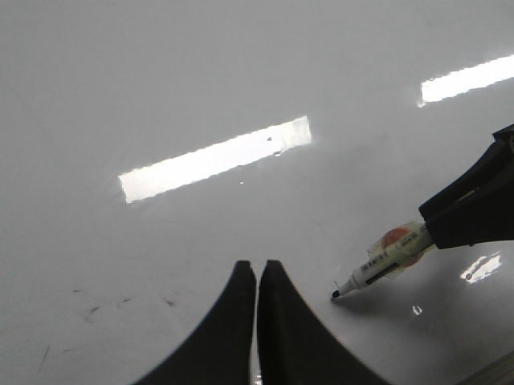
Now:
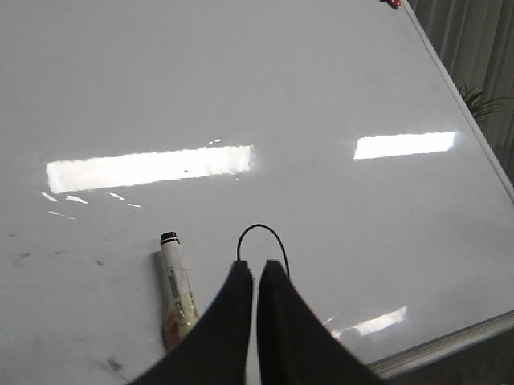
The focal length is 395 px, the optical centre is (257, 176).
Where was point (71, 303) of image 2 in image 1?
[149, 356]
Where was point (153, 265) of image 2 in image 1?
hidden
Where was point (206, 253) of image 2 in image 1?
hidden
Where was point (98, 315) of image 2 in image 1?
hidden
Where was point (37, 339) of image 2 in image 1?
out of view
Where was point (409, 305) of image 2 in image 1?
out of view
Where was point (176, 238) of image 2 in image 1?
hidden
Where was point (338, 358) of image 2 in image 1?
on the gripper
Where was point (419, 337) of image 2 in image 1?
out of view
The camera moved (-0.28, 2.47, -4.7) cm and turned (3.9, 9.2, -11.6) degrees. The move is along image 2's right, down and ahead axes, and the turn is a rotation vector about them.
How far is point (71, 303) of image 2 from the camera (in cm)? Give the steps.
In image 1: (149, 356)
Lens distortion: small
Corrected for the turn = (149, 356) rotated by (-3.9, -9.2, 11.6) degrees = (31, 368)
Parallax in y = 368 − 303 = 65 px
Pixels from centre = 368 − 176 = 192 px
Depth = (focal length × move down − pixels from centre × move ahead) / parallax = (395 × 2.47 − 192 × (-4.7)) / 65 = (975.65 − (-902.4)) / 65 = 1878.05 / 65 = 28.9 cm
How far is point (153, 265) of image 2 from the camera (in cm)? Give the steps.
In image 1: hidden, so can't triangulate
Depth by eye ≈ 33.0 cm
